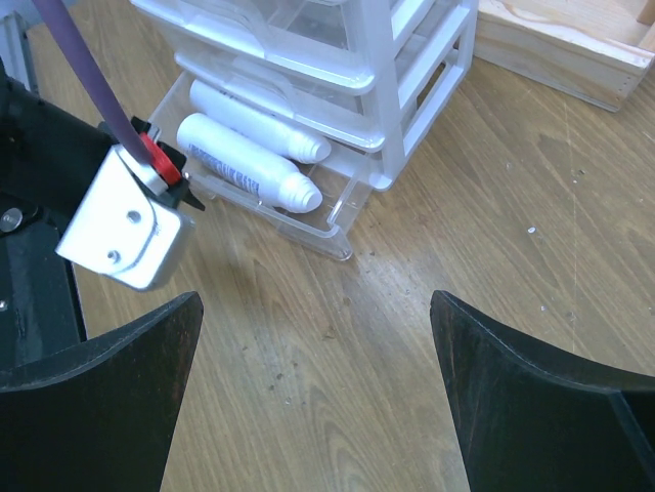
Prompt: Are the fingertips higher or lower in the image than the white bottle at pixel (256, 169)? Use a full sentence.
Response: The fingertips are lower in the image.

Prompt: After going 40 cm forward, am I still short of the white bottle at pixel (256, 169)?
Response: Nope

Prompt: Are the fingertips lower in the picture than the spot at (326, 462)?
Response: Nope.

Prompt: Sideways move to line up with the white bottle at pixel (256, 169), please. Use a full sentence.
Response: The horizontal offset in the image from the tool tip to the white bottle at pixel (256, 169) is 5.7 cm to the left.

